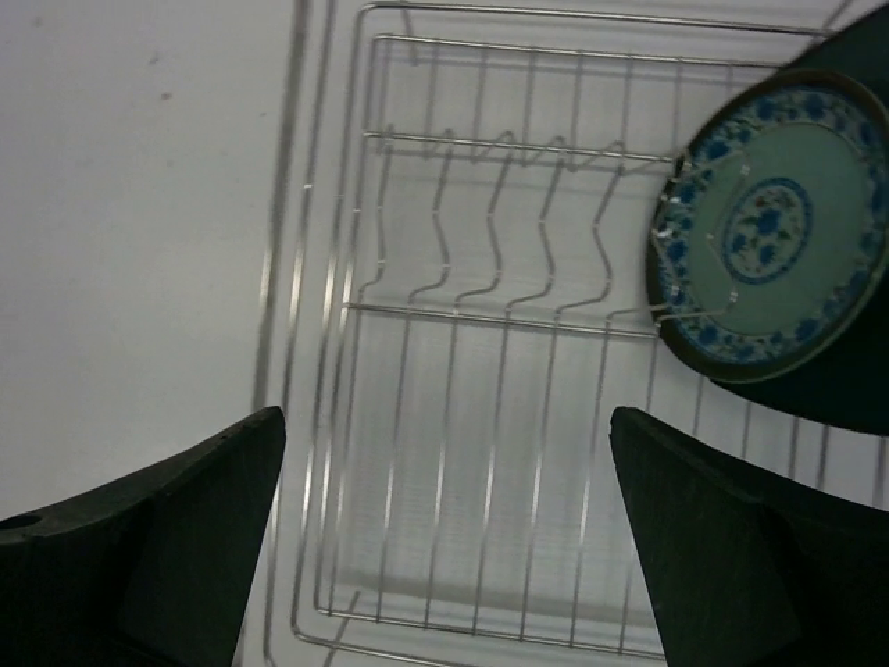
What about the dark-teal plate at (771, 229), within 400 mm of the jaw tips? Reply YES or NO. YES
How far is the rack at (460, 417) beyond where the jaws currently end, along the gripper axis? Approximately 4.6 in.
